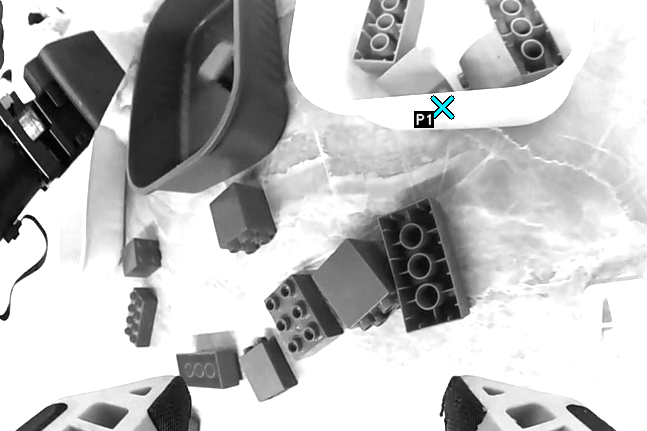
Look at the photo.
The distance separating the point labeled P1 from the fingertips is 117 mm.
